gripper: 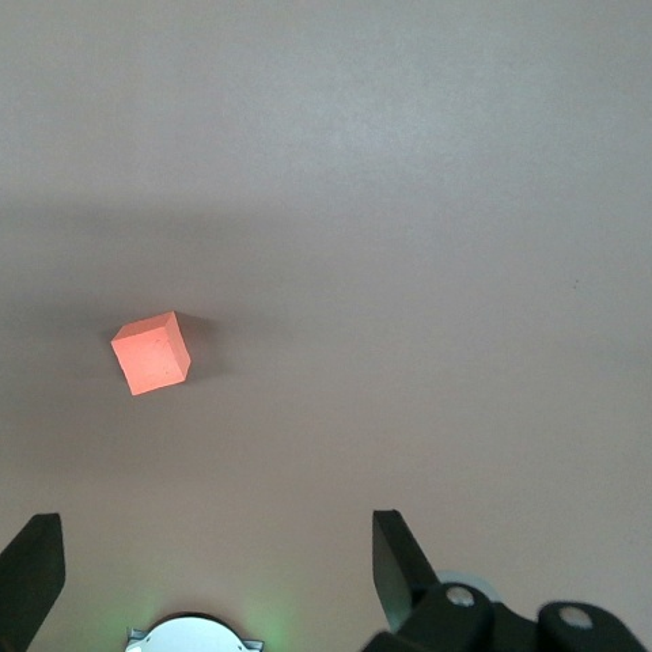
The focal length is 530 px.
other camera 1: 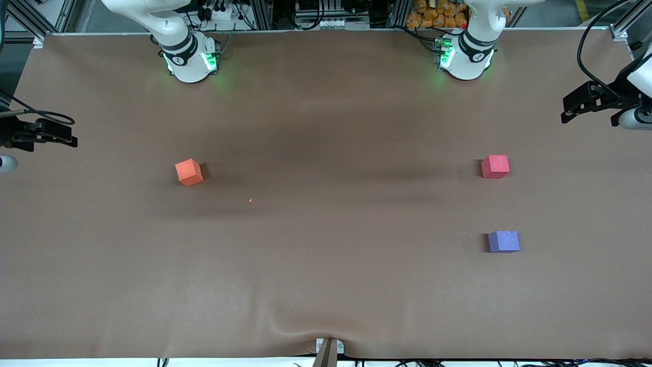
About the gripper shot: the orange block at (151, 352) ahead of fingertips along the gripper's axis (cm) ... 36.7
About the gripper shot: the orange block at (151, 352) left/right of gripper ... left
